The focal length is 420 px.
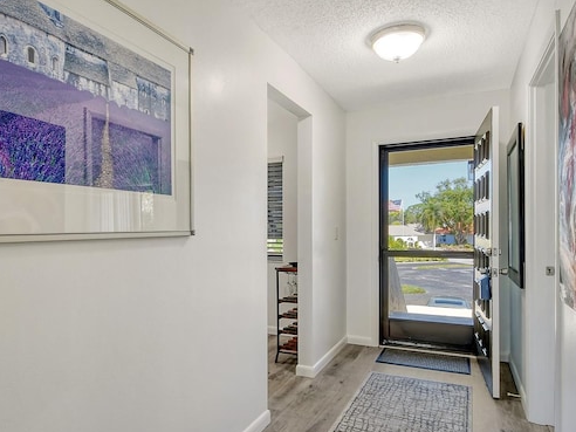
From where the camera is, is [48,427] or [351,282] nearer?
[48,427]

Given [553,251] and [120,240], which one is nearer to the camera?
[120,240]

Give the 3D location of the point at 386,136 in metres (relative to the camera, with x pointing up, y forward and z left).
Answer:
(0.79, 4.24, -0.97)

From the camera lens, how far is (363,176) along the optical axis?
4.31 metres

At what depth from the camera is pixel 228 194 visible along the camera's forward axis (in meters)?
2.17

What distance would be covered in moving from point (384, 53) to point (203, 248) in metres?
1.77

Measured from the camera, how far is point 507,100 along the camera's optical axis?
3839 millimetres

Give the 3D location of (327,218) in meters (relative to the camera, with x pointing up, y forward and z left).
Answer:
(-0.02, 3.76, -0.35)

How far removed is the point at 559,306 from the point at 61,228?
1.98m

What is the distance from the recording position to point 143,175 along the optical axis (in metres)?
1.55

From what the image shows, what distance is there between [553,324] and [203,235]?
207 cm

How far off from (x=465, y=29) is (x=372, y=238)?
211 centimetres

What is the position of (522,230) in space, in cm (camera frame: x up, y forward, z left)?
(-9, 281, -151)

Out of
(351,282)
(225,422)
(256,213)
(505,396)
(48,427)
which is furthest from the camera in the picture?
(351,282)

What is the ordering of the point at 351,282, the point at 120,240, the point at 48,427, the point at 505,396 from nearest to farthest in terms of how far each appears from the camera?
the point at 48,427 < the point at 120,240 < the point at 505,396 < the point at 351,282

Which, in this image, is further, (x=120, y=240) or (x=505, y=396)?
(x=505, y=396)

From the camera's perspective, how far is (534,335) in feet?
8.44

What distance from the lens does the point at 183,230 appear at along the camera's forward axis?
5.81 ft

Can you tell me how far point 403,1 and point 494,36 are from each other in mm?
855

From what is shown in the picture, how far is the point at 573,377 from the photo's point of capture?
1.60 meters

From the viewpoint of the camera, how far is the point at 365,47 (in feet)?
9.44

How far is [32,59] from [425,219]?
375 cm

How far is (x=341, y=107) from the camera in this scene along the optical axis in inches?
166
